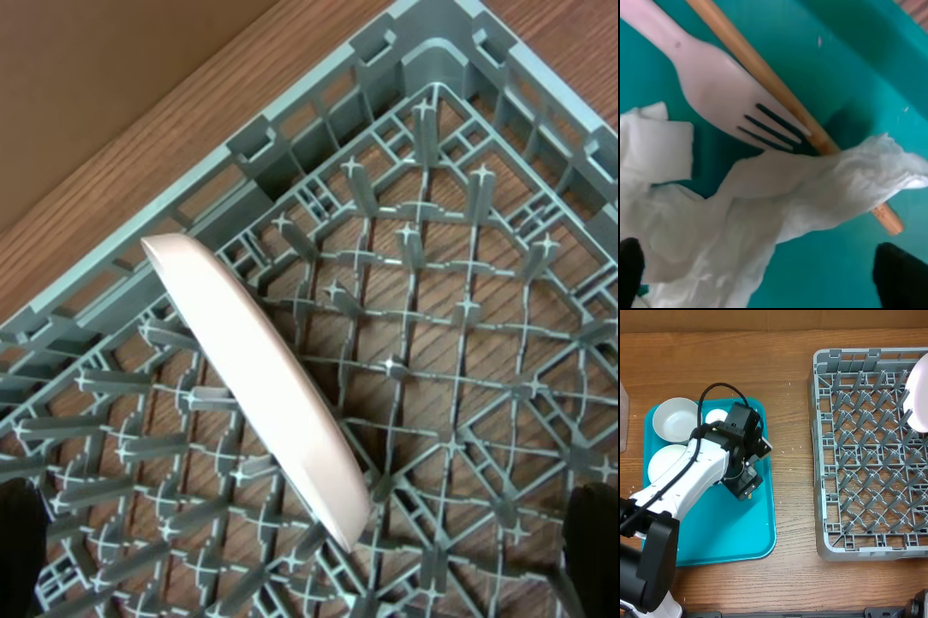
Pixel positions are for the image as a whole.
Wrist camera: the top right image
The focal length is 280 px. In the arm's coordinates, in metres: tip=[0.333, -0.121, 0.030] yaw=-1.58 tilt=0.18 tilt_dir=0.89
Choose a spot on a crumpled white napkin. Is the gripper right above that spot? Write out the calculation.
Crumpled white napkin: at (741, 213)
Where the gripper would land: (760, 236)
Error right in the picture ≈ -0.008 m
Error up in the picture ≈ 0.006 m
Picture right, in the arm's axes = (cos(yaw), sin(yaw)) = (cos(-1.58), sin(-1.58)) = (-0.009, -1.000)
Picture up, in the arm's axes = (-sin(yaw), cos(yaw)) = (1.000, -0.009)
Move = error right · picture right + error up · picture up = -0.008 · (-0.009, -1.000) + 0.006 · (1.000, -0.009) = (0.006, 0.008) m
Goal = tip + move = (0.333, -0.121) + (0.006, 0.008) = (0.339, -0.113) m
Distance to move = √(0.006² + 0.008²) = 0.010 m
Lined up (within 0.02 m)? 0.010 < 0.02, so yes
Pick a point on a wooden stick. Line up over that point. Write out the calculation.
Wooden stick: at (751, 63)
Where the gripper would land: (760, 236)
Error right in the picture ≈ -0.007 m
Error up in the picture ≈ 0.061 m
Picture right, in the arm's axes = (cos(yaw), sin(yaw)) = (cos(-1.58), sin(-1.58)) = (-0.009, -1.000)
Picture up, in the arm's axes = (-sin(yaw), cos(yaw)) = (1.000, -0.009)
Move = error right · picture right + error up · picture up = -0.007 · (-0.009, -1.000) + 0.061 · (1.000, -0.009) = (0.061, 0.006) m
Goal = tip + move = (0.333, -0.121) + (0.061, 0.006) = (0.394, -0.115) m
Distance to move = √(0.061² + 0.006²) = 0.061 m
Lined up before moving (within 0.02 m)? 0.061 ≥ 0.02, so no
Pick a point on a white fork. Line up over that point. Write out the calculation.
White fork: at (712, 81)
Where the gripper would land: (760, 236)
Error right in the picture ≈ -0.019 m
Error up in the picture ≈ 0.055 m
Picture right, in the arm's axes = (cos(yaw), sin(yaw)) = (cos(-1.58), sin(-1.58)) = (-0.009, -1.000)
Picture up, in the arm's axes = (-sin(yaw), cos(yaw)) = (1.000, -0.009)
Move = error right · picture right + error up · picture up = -0.019 · (-0.009, -1.000) + 0.055 · (1.000, -0.009) = (0.055, 0.019) m
Goal = tip + move = (0.333, -0.121) + (0.055, 0.019) = (0.388, -0.102) m
Distance to move = √(0.055² + 0.019²) = 0.058 m
Lined up before moving (within 0.02 m)? 0.058 ≥ 0.02, so no
